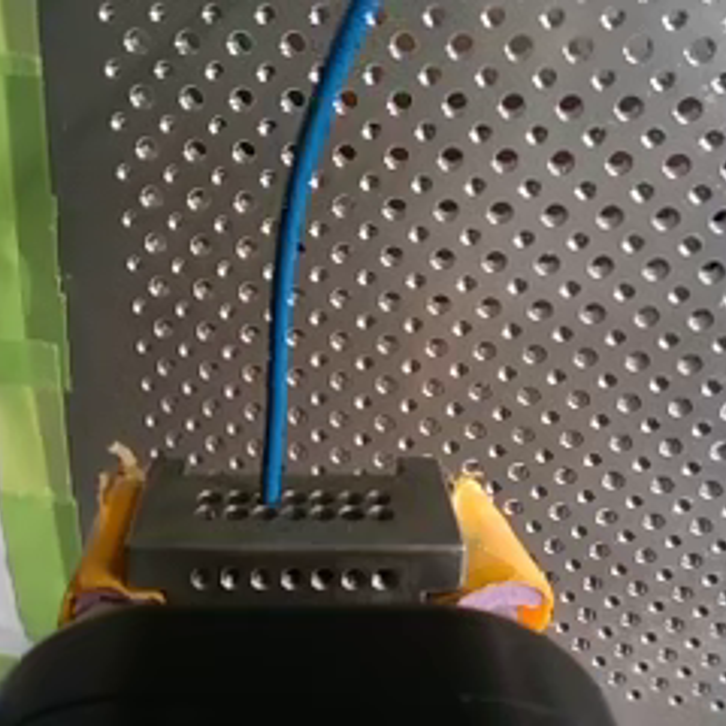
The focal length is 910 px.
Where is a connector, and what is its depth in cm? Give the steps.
Pixel: (294, 530)
Edges: (131, 529), (455, 529)
Apparent span = 455 − 131 = 324 px
Real span ≈ 4.1 cm
Distance from the camera = focal length × real span ÷ apparent span = 910 × 4.1 ÷ 324 = 11.5 cm
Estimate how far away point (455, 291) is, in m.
0.371
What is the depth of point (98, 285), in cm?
40.2
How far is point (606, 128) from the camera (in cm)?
32.9
